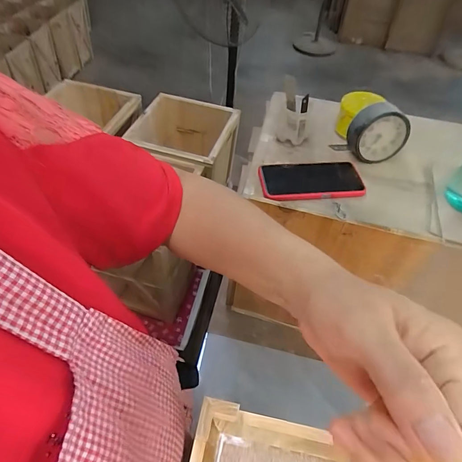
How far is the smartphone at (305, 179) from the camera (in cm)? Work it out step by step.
Edge pixels: (260, 183), (362, 180)
True span parallel to the image plane ≈ 16.8 cm
Apparent span = √((362 - 260)² + (183 - 180)²) = 102 px
Focal length ≈ 340 px
Distance = focal length · true span / apparent span = 340 · 16.8 / 102 = 56.0 cm
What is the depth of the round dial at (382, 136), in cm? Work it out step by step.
Edge pixels: (400, 110), (354, 156)
True span parallel to the image plane ≈ 11.1 cm
Apparent span = √((400 - 354)² + (156 - 110)²) = 65 px
Distance = focal length · true span / apparent span = 340 · 11.1 / 65 = 58.1 cm
